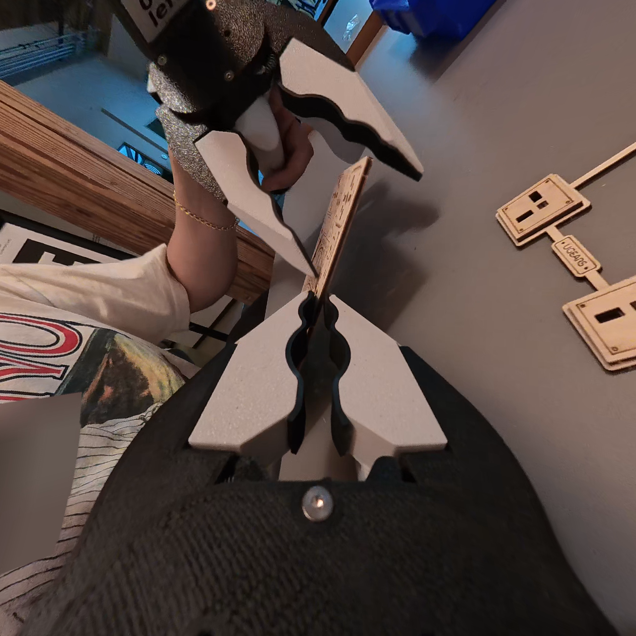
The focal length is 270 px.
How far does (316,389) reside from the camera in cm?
19.3

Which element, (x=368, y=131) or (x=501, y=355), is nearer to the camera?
(x=501, y=355)

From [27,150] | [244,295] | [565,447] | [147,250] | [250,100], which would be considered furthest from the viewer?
[244,295]

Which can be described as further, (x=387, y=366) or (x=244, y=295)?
(x=244, y=295)

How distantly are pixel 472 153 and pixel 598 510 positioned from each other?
179mm

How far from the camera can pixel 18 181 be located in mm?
637

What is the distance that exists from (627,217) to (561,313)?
0.125 ft

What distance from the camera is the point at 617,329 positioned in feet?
0.257

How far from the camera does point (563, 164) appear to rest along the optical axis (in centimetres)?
11.6

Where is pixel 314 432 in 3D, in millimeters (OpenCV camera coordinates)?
(-2, 75, 175)

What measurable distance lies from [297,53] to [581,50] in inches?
5.62

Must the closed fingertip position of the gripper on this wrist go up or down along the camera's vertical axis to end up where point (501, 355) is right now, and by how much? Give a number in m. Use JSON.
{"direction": "down", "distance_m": 0.029}

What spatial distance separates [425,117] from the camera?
225 mm

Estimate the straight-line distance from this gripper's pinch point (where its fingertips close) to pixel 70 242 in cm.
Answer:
82.9

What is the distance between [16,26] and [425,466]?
5.414 m

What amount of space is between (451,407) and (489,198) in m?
0.122

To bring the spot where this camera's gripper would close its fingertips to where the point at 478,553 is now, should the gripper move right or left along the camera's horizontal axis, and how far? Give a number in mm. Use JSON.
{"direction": "right", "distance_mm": 26}

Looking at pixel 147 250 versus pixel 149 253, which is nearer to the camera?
pixel 149 253

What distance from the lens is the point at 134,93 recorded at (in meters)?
3.875

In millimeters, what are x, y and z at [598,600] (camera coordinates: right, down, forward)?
(69, 70, 66)

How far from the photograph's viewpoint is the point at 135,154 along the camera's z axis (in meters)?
3.394

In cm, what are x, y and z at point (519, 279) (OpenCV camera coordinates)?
(8.4, -1.6, 11.2)

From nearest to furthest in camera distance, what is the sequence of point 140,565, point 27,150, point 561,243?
point 140,565 → point 561,243 → point 27,150

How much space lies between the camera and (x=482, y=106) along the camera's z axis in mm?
173

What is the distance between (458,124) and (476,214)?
92 mm

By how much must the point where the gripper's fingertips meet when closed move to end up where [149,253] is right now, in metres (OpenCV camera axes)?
(-0.216, -0.068, 0.190)

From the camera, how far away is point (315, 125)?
17.6cm
